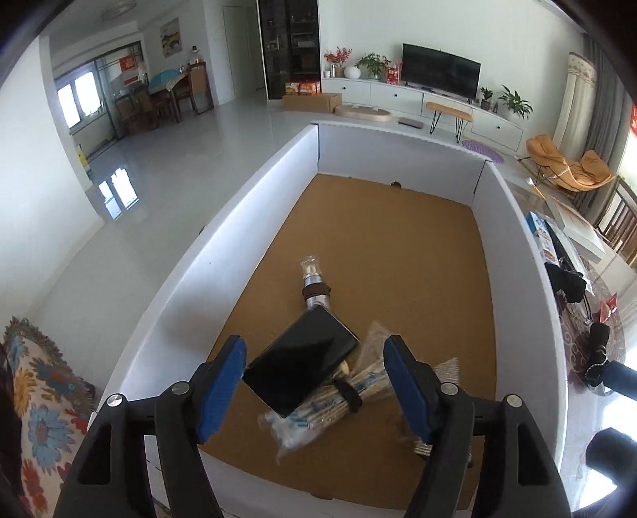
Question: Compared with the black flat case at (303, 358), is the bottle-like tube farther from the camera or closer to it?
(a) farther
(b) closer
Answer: (a) farther

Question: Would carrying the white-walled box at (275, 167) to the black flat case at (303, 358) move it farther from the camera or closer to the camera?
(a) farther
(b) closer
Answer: (b) closer

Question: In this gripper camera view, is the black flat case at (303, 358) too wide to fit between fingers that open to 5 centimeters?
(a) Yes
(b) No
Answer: (b) No

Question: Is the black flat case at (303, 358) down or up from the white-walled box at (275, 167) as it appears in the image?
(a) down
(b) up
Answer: (a) down

